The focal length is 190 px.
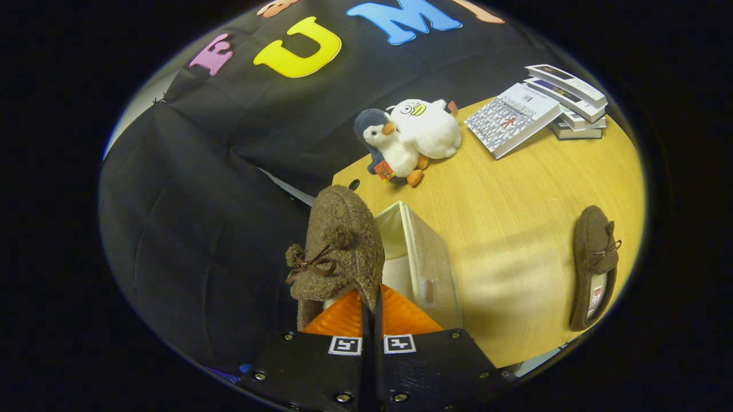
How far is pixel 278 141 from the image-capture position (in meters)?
0.74

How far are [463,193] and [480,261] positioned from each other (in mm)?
175

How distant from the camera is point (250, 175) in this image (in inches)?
31.39

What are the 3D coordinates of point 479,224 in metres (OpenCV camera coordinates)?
(0.213, 0.024, 0.329)

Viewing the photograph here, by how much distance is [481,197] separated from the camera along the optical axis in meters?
0.35

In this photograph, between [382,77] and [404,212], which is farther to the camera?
[382,77]

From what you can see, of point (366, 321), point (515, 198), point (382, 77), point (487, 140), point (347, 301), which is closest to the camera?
point (366, 321)

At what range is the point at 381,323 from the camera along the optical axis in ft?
0.29

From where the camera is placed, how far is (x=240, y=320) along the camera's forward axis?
50.1 cm

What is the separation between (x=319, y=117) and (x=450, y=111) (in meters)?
0.51

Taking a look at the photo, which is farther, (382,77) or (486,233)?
(382,77)

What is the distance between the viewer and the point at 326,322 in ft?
0.29

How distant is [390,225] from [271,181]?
2.850 ft

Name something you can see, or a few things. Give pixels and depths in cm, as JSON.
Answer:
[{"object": "open storage box", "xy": [423, 258], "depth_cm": 21.4}, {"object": "counter", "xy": [515, 229], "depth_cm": 27.2}]

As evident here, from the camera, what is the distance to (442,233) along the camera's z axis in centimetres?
37.5

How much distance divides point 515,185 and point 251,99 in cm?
97.3

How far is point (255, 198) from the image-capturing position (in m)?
0.79

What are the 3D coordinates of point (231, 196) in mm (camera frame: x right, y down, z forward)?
(-649, -88, 686)
